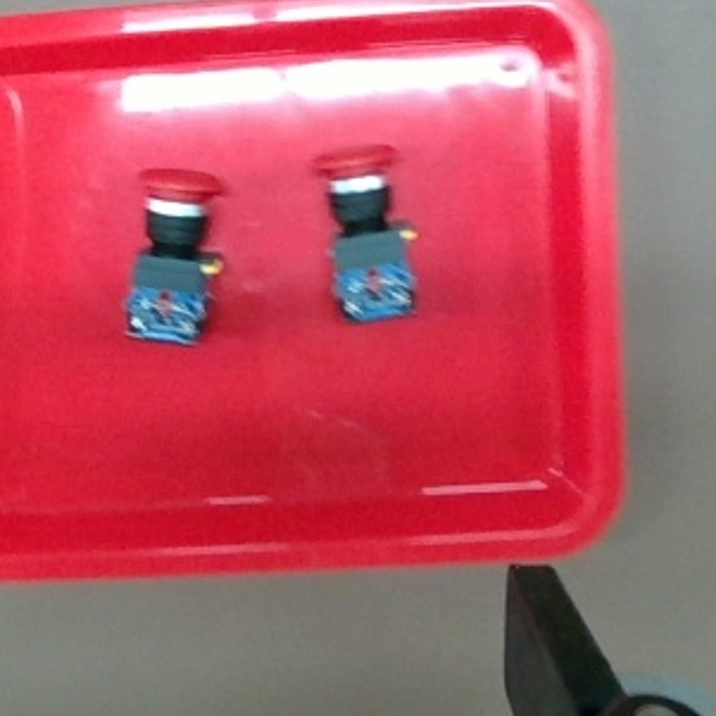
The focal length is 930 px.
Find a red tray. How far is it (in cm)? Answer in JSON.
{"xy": [448, 434], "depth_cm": 45.0}
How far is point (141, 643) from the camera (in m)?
0.466
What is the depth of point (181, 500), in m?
0.457
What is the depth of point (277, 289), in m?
0.447
